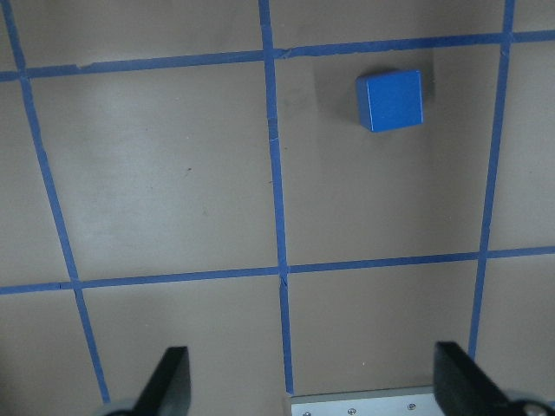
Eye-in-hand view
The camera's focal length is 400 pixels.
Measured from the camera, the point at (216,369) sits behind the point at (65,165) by 92 millimeters.
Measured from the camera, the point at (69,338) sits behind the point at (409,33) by 103 millimeters.
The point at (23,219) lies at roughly 444 millimeters from the camera.
